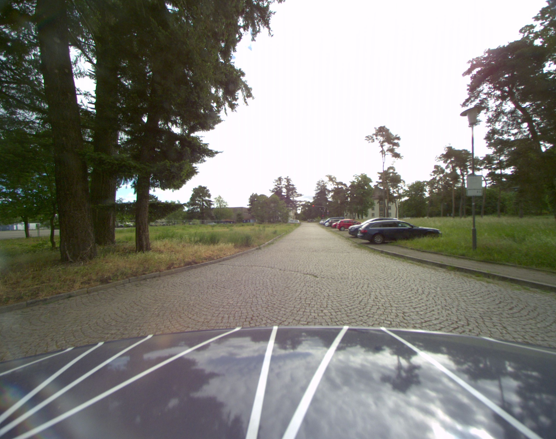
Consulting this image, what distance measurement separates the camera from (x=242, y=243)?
1172 cm

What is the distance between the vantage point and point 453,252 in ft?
27.1

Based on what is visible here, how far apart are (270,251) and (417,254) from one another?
699cm

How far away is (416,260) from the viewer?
8.06m

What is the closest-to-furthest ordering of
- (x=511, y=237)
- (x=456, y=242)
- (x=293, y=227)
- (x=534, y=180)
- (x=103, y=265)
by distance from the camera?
(x=103, y=265)
(x=511, y=237)
(x=456, y=242)
(x=534, y=180)
(x=293, y=227)

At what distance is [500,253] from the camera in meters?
6.98

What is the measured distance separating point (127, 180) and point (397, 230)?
1335cm

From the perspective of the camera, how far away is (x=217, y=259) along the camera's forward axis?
8839 millimetres

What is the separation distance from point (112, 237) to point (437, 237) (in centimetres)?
1606

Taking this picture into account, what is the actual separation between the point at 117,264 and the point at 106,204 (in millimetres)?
3709

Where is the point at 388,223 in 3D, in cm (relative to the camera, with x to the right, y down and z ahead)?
(670, 28, 1274)

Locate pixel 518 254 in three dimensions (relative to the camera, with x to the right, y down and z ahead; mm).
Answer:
(7490, 1100, 6573)

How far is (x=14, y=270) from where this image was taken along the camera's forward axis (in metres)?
5.70

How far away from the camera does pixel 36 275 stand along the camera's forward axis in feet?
17.3

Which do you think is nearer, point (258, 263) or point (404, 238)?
point (258, 263)

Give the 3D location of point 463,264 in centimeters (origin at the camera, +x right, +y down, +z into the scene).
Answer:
(644, 155, 731)

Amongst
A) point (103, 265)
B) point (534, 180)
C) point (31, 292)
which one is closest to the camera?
point (31, 292)

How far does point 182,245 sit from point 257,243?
173 inches

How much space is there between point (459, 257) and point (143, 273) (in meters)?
10.8

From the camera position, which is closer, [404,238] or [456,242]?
[456,242]

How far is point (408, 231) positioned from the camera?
40.4ft

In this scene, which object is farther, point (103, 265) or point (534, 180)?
point (534, 180)

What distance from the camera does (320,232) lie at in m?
24.8
